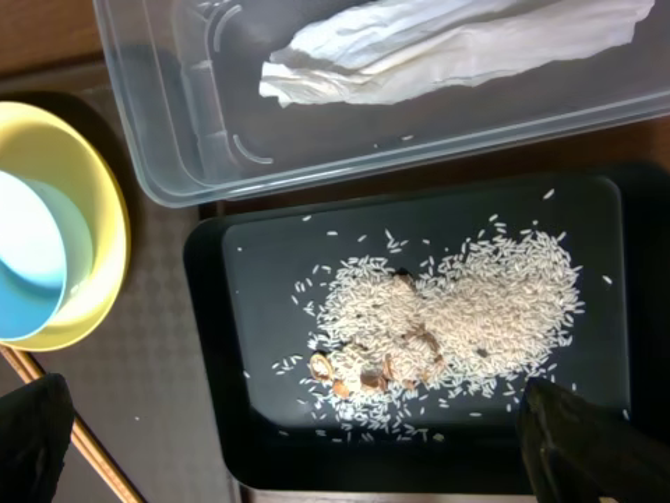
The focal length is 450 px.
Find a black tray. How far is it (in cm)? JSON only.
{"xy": [656, 280], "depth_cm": 24.9}
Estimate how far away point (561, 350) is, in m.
0.280
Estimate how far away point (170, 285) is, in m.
0.334
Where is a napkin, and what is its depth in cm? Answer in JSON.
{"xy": [447, 49], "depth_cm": 24.5}
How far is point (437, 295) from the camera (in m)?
0.290
